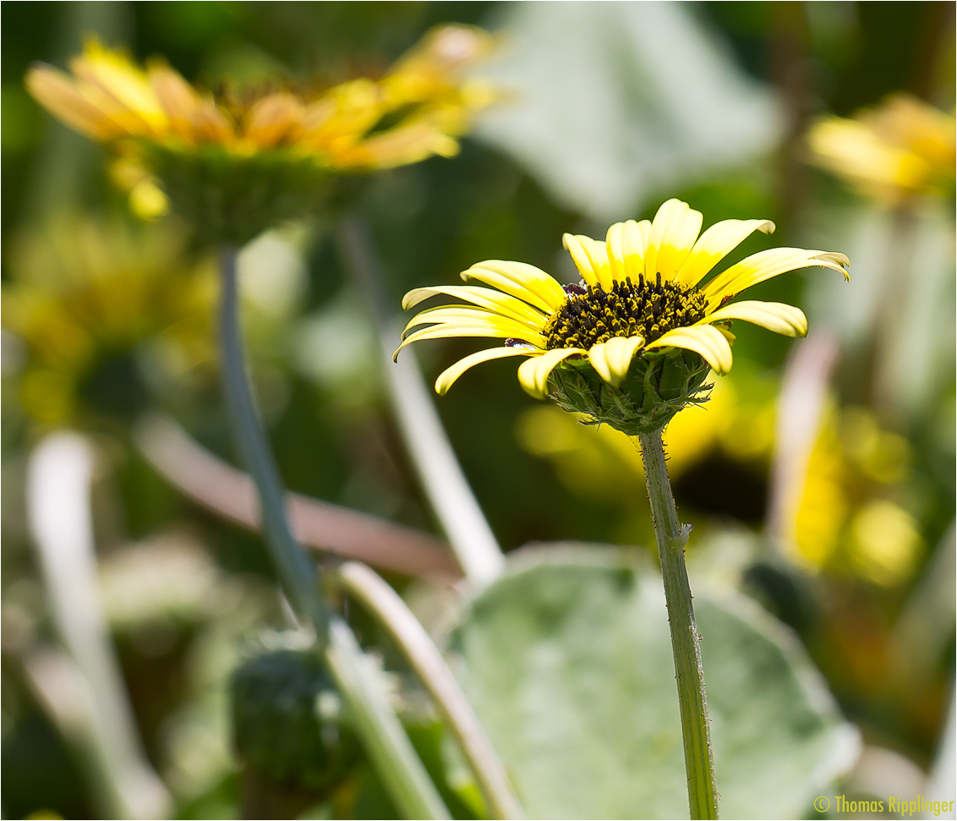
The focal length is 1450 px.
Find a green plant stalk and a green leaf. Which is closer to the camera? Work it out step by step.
Green plant stalk: pixel (307, 582), depth: about 16.6 cm
Green leaf: pixel (622, 692), depth: about 18.7 cm
Compare the depths: 16.6 < 18.7
Closer to the camera: green plant stalk
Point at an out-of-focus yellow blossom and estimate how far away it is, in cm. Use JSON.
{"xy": [263, 129], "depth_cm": 17.7}
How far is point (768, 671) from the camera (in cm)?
18.9
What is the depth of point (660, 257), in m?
0.145
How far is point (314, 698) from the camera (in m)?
0.177
